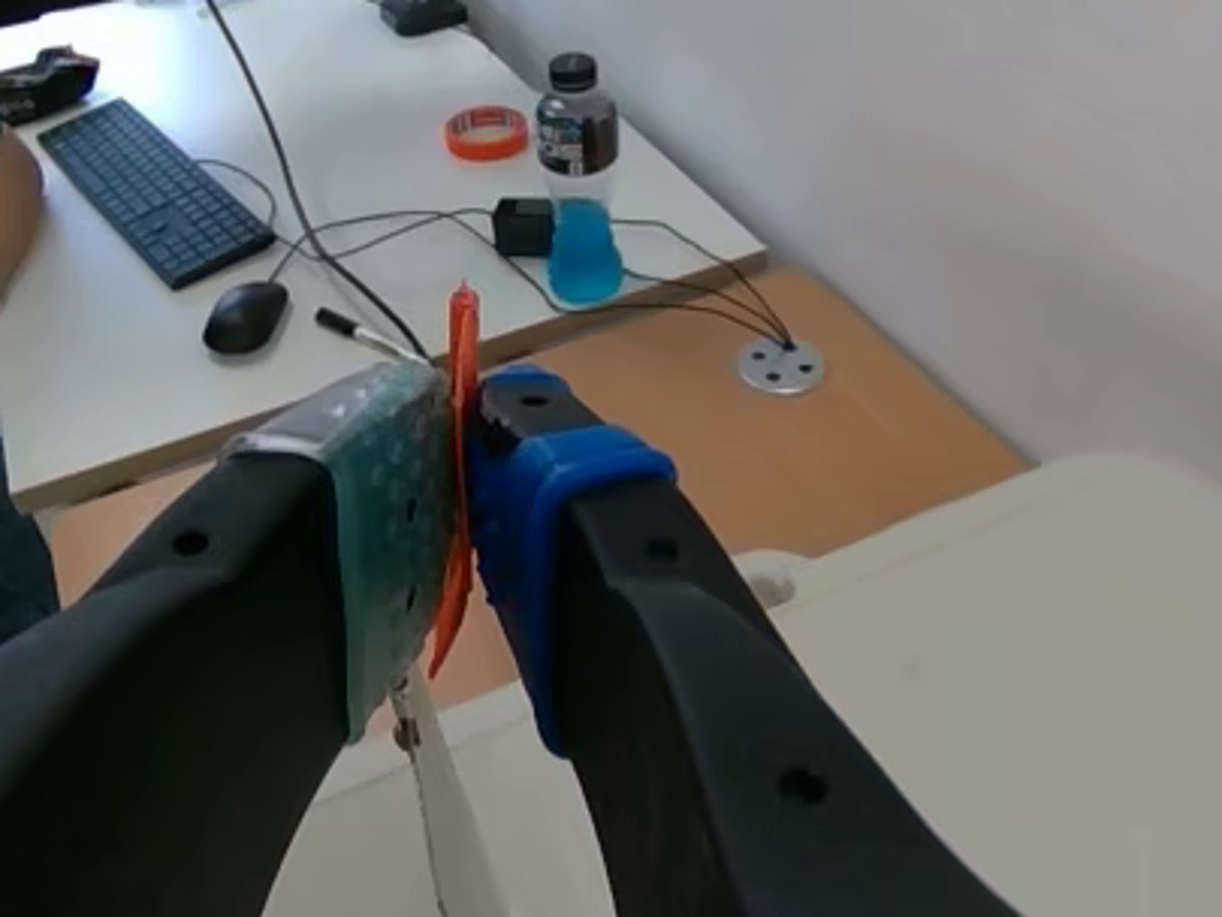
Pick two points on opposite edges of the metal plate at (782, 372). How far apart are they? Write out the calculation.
Real size ≈ 7.4 cm
Edges: (737, 364), (824, 372)
Size in the image = √((824 - 737)² + (372 - 364)²) = 87 px
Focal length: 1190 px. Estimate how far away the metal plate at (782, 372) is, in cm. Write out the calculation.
Depth = focal length · real size / size in the image = 1190 · 7.4 / 87 = 101.2 cm
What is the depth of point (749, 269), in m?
1.131
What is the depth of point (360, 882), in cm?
45.2
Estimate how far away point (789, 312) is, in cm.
106.6
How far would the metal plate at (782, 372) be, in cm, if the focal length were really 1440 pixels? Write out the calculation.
Depth = focal length · real size / size in the image = 1440 · 7.4 / 87 = 122.5 cm
